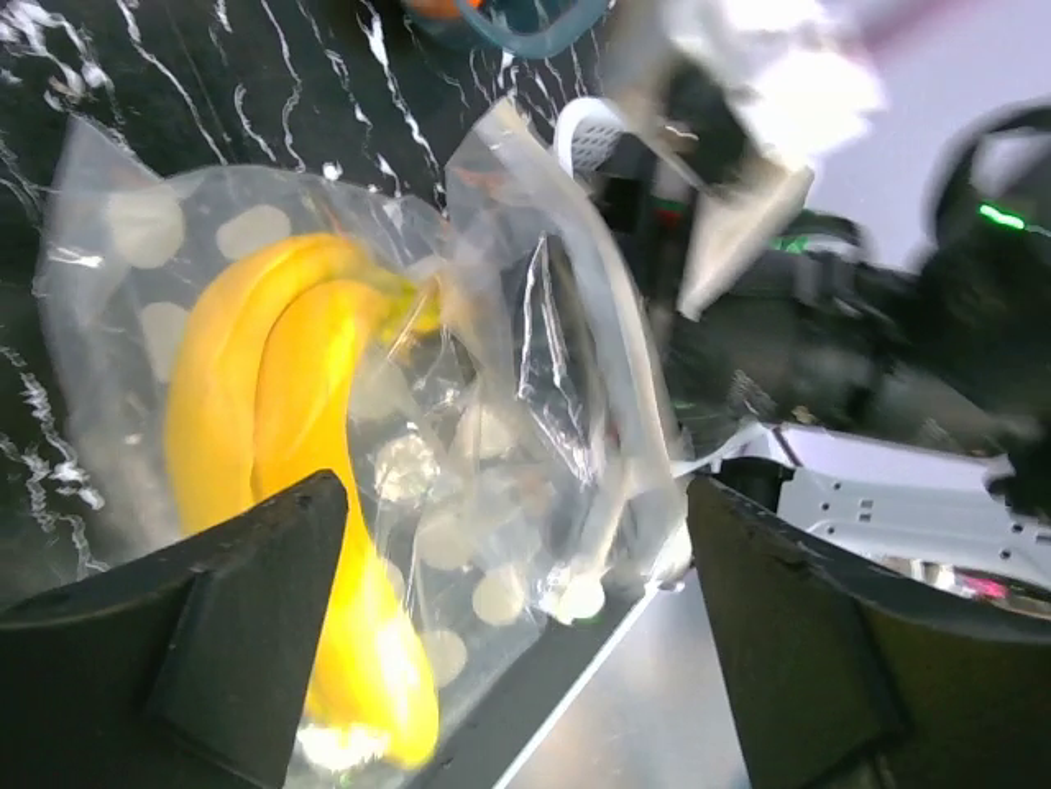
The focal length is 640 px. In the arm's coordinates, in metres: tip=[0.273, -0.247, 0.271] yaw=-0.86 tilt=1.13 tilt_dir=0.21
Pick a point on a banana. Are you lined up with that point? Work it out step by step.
Banana: at (279, 332)
Where the gripper would land, going straight down: (167, 450)
Gap right in the picture ≈ -0.018 m (measured parallel to the ground, though from here the point appears right of the landing spot)
Gap up in the picture ≈ 0.042 m
Picture right, in the arm's axes = (cos(yaw), sin(yaw)) = (cos(-0.86), sin(-0.86)) = (0.652, -0.758)
Picture up, in the arm's axes = (-sin(yaw), cos(yaw)) = (0.758, 0.652)
Move = gap right · picture right + gap up · picture up = -0.018 · (0.652, -0.758) + 0.042 · (0.758, 0.652) = (0.020, 0.041) m
New position = tip + move = (0.273, -0.247) + (0.020, 0.041) = (0.293, -0.206) m
Length of the move = √(0.020² + 0.041²) = 0.046 m
Lined up (within 0.02 m)? 0.046 ≥ 0.02, so no
